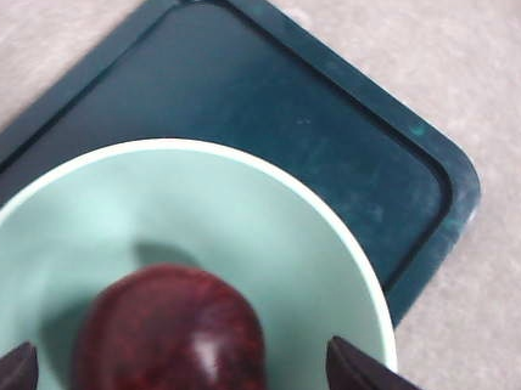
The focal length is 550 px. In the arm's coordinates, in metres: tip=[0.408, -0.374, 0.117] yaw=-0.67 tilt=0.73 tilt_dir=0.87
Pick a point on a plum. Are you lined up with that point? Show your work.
Plum: at (169, 371)
Where the gripper would land if lowered straight down: (185, 371)
Gap right in the image: about -0.004 m
Gap up in the image: about 0.000 m
Image right, in the arm's axes = (cos(yaw), sin(yaw)) = (cos(-0.67), sin(-0.67)) = (0.784, -0.621)
Image up, in the arm's axes = (-sin(yaw), cos(yaw)) = (0.621, 0.784)
Move = gap right * image right + gap up * image up = -0.004 * (0.784, -0.621) + 0.000 * (0.621, 0.784) = (-0.003, 0.002) m
New position = tip + move = (0.408, -0.374) + (-0.003, 0.002) = (0.405, -0.372) m
Length of the move = sqrt((-0.003)^2 + 0.002^2) = 0.004 m
Lined up (within 0.02 m)? 0.004 < 0.02, so yes
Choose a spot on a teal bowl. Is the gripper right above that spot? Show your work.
Teal bowl: at (48, 236)
Where the gripper would land if lowered straight down: (185, 371)
Gap right in the image: about -0.043 m
Gap up in the image: about 0.044 m
Image right, in the arm's axes = (cos(yaw), sin(yaw)) = (cos(-0.67), sin(-0.67)) = (0.784, -0.621)
Image up, in the arm's axes = (-sin(yaw), cos(yaw)) = (0.621, 0.784)
Move = gap right * image right + gap up * image up = -0.043 * (0.784, -0.621) + 0.044 * (0.621, 0.784) = (-0.006, 0.061) m
New position = tip + move = (0.408, -0.374) + (-0.006, 0.061) = (0.402, -0.313) m
Length of the move = sqrt((-0.006)^2 + 0.061^2) = 0.061 m
Lined up (within 0.02 m)? 0.061 >= 0.02, so no
